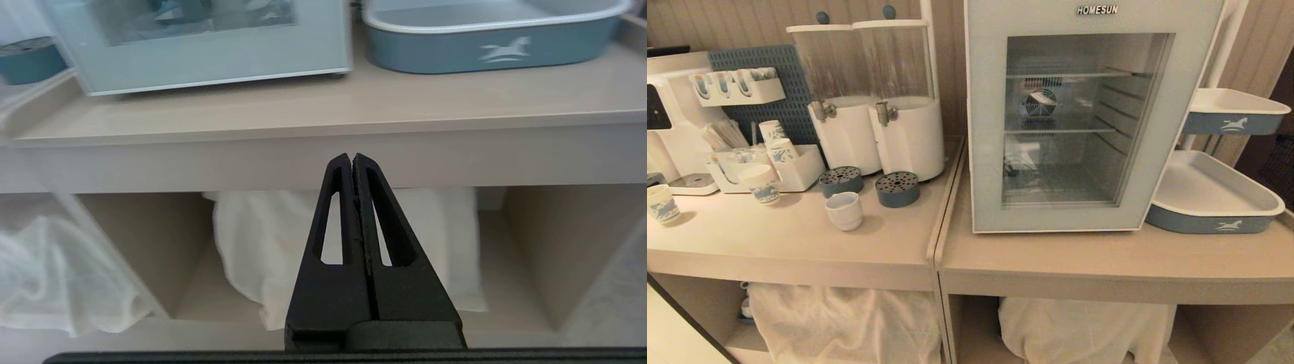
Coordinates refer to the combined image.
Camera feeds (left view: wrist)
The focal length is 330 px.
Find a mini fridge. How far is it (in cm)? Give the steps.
Pixel: (201, 65)
Edge pixels: (60, 47), (351, 47)
Size in pixels = 351 − 60 = 291 px
Real size ≈ 37.6 cm
Depth = focal length × real size / size in pixels = 330 × 37.6 / 291 = 42.6 cm
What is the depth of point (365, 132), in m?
0.368
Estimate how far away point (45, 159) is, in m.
0.451
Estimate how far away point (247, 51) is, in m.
0.428
